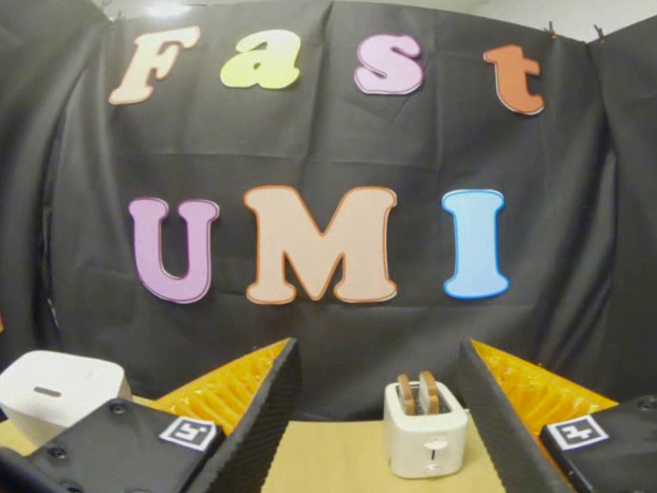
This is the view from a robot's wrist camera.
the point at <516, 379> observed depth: 11cm
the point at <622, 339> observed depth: 66cm
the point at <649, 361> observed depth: 55cm
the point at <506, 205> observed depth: 79cm
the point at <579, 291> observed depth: 74cm
